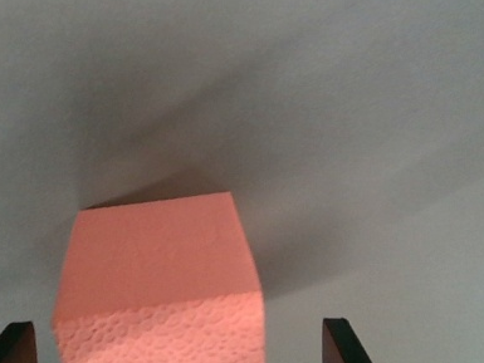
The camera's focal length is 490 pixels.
Is the orange block at 160,315 less than 2 cm from the gripper's fingertips?
No.
